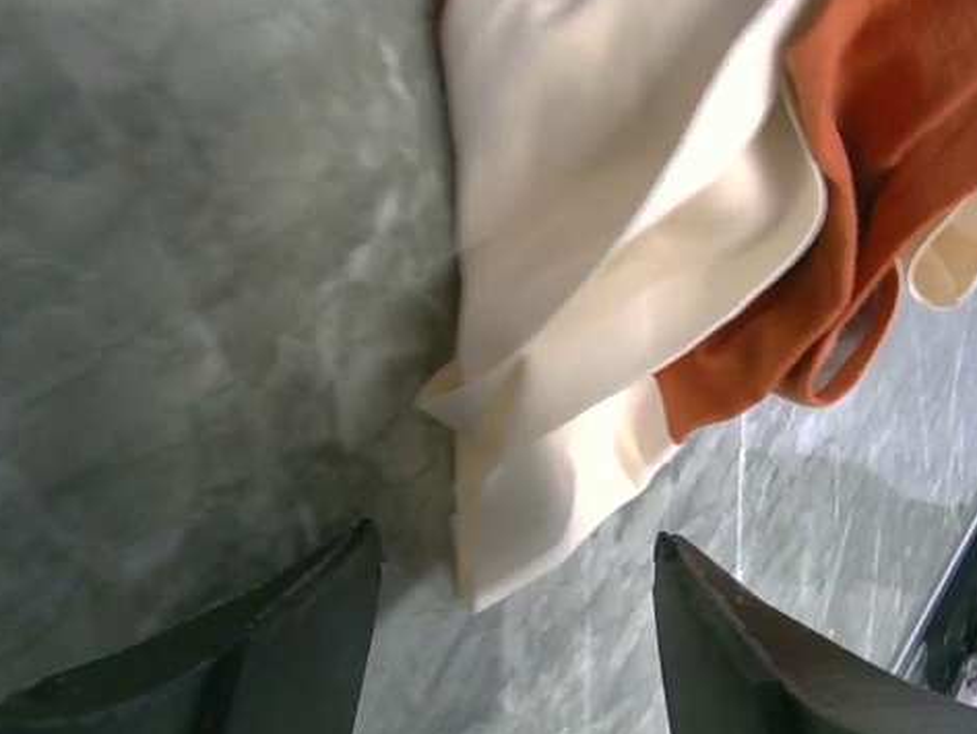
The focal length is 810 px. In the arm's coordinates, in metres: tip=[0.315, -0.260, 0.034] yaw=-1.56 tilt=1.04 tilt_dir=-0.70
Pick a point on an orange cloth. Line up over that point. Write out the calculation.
Orange cloth: at (940, 58)
Spot straight below the gripper: (429, 524)
Error right in the picture ≈ 0.029 m
Error up in the picture ≈ 0.080 m
Picture right, in the arm's axes = (cos(yaw), sin(yaw)) = (cos(-1.56), sin(-1.56)) = (0.011, -1.000)
Picture up, in the arm's axes = (-sin(yaw), cos(yaw)) = (1.000, 0.011)
Move = error right × picture right + error up × picture up = 0.029 × (0.011, -1.000) + 0.080 × (1.000, 0.011) = (0.080, -0.028) m
Goal = tip + move = (0.315, -0.260) + (0.080, -0.028) = (0.395, -0.288) m
Distance to move = √(0.080² + (-0.028)²) = 0.085 m
Lined up to begin with (within 0.02 m)? 0.085 ≥ 0.02, so no
